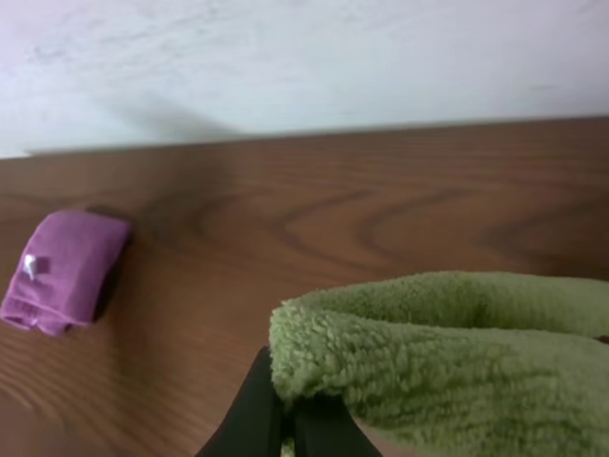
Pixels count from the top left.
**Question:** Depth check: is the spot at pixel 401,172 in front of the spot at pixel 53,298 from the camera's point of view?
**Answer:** Yes

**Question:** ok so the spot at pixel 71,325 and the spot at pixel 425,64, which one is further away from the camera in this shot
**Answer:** The spot at pixel 71,325

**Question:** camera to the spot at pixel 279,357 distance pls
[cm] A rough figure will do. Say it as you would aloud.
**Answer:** Eight centimetres

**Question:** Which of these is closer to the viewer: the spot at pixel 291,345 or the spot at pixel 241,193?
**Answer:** The spot at pixel 291,345

